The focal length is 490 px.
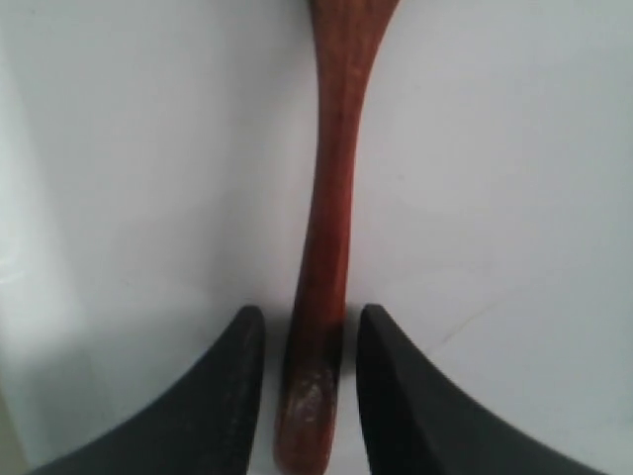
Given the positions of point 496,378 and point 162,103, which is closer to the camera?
point 162,103

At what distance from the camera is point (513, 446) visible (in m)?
0.07

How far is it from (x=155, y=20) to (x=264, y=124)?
0.105 feet

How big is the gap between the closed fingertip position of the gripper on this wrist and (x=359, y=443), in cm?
3.6

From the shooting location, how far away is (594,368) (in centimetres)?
13.3

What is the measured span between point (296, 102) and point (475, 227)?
54 mm

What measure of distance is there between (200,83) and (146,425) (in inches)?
2.87

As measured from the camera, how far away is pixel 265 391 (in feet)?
0.42

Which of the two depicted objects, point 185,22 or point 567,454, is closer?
point 185,22

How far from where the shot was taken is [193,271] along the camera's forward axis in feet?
0.40

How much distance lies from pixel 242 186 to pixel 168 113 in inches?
0.93

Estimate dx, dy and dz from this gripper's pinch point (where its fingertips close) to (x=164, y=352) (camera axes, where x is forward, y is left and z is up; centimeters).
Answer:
(0.7, 3.8, -0.3)

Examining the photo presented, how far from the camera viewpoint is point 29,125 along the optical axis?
112 mm

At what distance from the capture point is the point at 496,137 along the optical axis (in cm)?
11.7

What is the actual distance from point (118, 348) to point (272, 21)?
8.9cm

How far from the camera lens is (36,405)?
4.87 inches

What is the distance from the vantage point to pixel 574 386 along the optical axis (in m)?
0.13

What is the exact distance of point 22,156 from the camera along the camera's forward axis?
0.370ft

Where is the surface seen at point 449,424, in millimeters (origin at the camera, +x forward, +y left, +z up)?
(72, -20, -30)

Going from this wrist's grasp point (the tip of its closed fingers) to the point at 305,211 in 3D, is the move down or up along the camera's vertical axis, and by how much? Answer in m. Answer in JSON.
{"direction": "up", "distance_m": 0.033}

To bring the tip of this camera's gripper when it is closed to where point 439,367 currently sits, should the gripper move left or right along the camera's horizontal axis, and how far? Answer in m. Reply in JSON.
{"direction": "right", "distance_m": 0.034}

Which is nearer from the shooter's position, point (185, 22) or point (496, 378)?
point (185, 22)

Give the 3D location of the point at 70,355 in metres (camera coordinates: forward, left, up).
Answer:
(0.124, 0.062, -0.035)

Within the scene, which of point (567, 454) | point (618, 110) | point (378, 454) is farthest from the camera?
point (567, 454)

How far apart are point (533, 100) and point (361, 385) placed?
78mm

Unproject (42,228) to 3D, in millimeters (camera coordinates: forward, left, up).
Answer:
(117, 65, -3)

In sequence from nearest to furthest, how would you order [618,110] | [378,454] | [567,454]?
[378,454]
[618,110]
[567,454]
